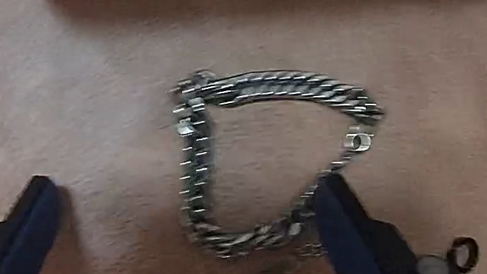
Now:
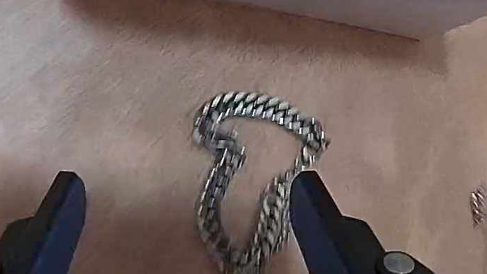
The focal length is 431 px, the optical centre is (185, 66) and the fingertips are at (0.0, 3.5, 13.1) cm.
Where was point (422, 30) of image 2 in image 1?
out of view
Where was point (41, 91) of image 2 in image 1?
[41, 108]
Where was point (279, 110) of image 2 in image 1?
[313, 85]
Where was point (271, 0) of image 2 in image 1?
out of view
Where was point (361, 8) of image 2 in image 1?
out of view
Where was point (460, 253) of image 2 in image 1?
out of view
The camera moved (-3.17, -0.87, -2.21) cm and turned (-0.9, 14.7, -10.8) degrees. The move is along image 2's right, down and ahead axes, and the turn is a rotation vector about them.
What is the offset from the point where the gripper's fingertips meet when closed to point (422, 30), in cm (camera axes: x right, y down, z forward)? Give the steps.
Same point in image 1: out of view, so can't triangulate
Estimated depth ≈ 18.4 cm
Right of the camera ≈ 11.4 cm
Down from the camera ≈ -1.7 cm
From the fingertips = (right, down, depth) - fingertips = (11.4, -1.7, 18.4) - (0.0, 3.5, 13.1) = (11.4, -5.2, 5.3) cm
Is that point where the fingertips would close? no
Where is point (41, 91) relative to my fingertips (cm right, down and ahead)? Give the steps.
Same point in image 1: (41, 108)
Lens distortion: small
Corrected for the turn = (41, 108) rotated by (0.9, -14.7, 10.8) degrees = (-102, 64)
Shift in x = -102 - 41 = -143 px
Pixels from centre = -102 - 185 = -287 px
Depth = (focal length · move right - pixels from centre · move ahead) / shift = (431 · (-3.17) - (-287) · (-2.21)) / (-143) = (-1366.27 - 634.27) / (-143) = -2000.54 / (-143) = 14.0 cm
Right of the camera ≈ -4.9 cm
Down from the camera ≈ 0.8 cm
From the fingertips = (right, down, depth) - fingertips = (-4.9, 0.8, 14.0) - (0.0, 3.5, 13.1) = (-4.9, -2.7, 0.9) cm
Is that point where the fingertips would close? no
